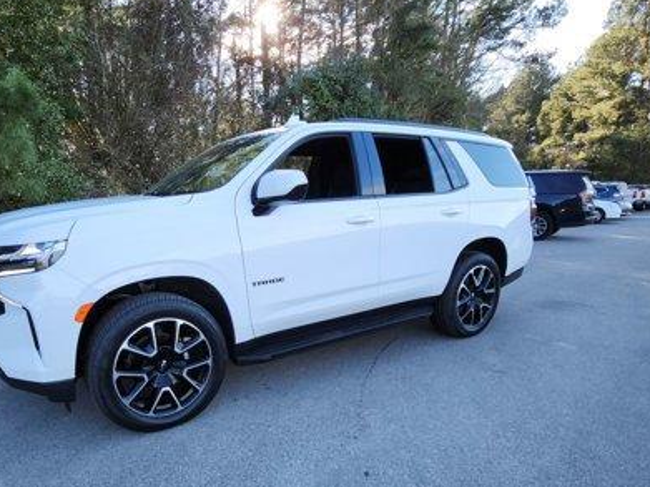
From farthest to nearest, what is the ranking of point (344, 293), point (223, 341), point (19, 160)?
point (19, 160) → point (344, 293) → point (223, 341)

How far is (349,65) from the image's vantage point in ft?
46.5

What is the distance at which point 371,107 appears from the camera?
14.1m

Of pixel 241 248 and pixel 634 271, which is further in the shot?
pixel 634 271

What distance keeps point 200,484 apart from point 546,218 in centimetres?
1271

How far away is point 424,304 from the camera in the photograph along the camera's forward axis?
14.0ft

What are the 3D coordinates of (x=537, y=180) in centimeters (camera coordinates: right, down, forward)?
(539, -153, 1349)

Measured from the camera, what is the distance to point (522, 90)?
158ft

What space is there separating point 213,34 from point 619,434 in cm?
1078

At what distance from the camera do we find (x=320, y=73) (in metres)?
13.2

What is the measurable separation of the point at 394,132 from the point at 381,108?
1125 cm

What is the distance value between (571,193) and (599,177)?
26.2 m

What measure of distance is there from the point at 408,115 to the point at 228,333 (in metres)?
15.9

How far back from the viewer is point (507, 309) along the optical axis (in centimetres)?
575

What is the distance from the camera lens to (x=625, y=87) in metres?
38.4

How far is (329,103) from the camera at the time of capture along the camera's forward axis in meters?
13.2

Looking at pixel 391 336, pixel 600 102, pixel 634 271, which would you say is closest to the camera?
pixel 391 336

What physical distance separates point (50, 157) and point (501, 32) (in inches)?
924

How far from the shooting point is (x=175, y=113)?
403 inches

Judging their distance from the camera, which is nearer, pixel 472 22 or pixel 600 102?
pixel 472 22

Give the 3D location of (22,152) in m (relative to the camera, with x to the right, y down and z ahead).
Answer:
(-3.84, -1.16, 5.59)

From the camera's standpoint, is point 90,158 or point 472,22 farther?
point 472,22

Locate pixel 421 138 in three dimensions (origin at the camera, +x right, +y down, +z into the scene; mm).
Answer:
(775, -860, 4299)
